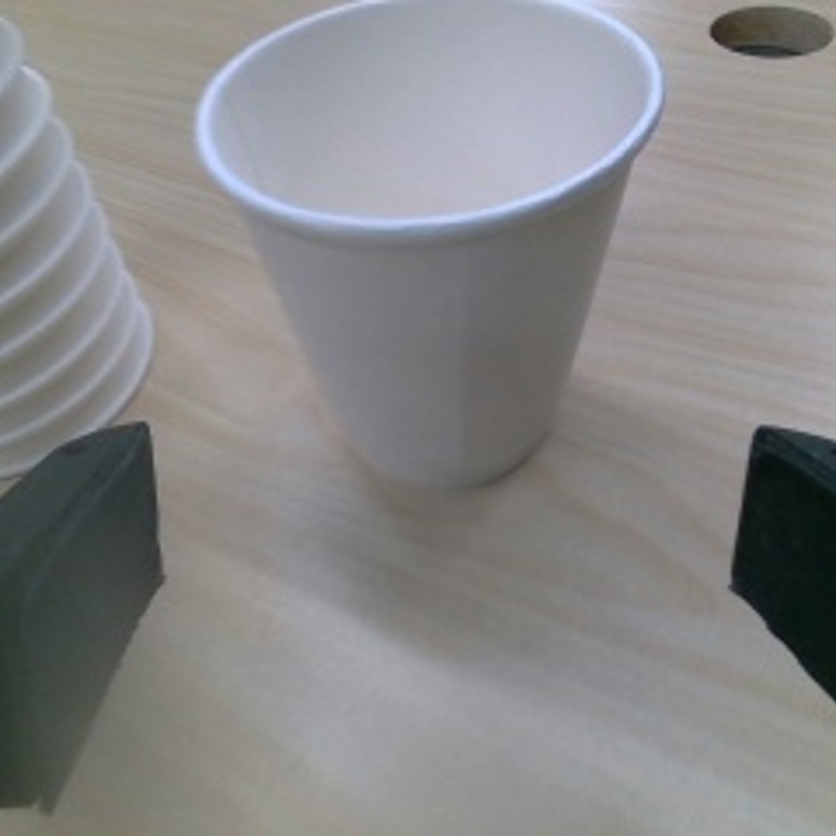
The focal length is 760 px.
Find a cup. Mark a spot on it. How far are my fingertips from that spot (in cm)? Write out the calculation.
Where the fingertips would meet: at (438, 461), depth ≈ 11.2 cm
Cup: at (444, 228), depth ≈ 12.6 cm
Ahead = object depth - fingertip depth = 12.6 - 11.2 = 1.4 cm
Right of the fingertips ≈ 0.2 cm
Down from the fingertips ≈ -3.8 cm
Total distance = √(ahead² + right² + down²) = √(1.4² + 0.2² + (-3.8)²) = 4.1 cm
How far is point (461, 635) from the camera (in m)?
0.171
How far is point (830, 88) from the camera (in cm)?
29.3
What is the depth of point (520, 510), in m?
0.190
